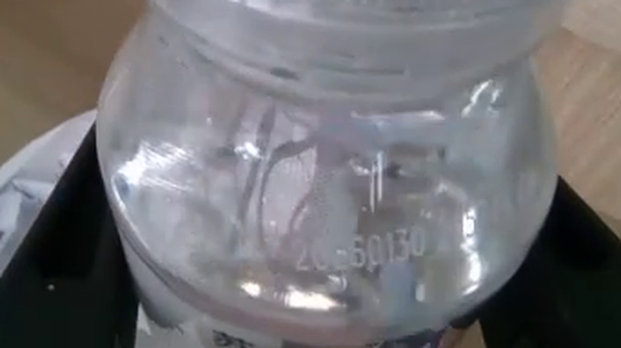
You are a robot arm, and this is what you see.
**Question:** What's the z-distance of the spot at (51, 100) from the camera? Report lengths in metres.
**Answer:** 0.468 metres

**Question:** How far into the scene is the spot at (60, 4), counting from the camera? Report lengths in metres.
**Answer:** 0.528 metres

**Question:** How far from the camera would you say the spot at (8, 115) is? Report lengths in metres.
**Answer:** 0.454 metres

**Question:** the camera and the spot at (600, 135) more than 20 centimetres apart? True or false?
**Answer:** True

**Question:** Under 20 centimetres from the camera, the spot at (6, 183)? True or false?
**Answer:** False

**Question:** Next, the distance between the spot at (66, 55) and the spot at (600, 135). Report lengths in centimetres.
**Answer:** 42.4 centimetres

